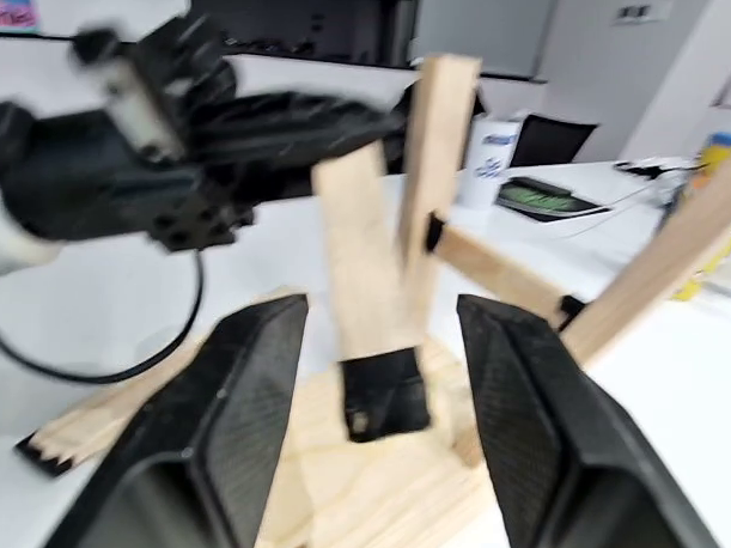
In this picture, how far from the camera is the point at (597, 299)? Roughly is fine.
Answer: 16 centimetres
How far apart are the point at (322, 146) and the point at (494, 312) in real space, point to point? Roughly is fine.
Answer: 9 centimetres
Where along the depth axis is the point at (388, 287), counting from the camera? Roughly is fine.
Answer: 15 centimetres
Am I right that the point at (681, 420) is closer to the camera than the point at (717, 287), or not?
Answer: yes
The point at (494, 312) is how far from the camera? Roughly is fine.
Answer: 8 centimetres
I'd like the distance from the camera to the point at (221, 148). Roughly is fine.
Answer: 14 centimetres
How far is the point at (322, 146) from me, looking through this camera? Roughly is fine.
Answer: 14 centimetres
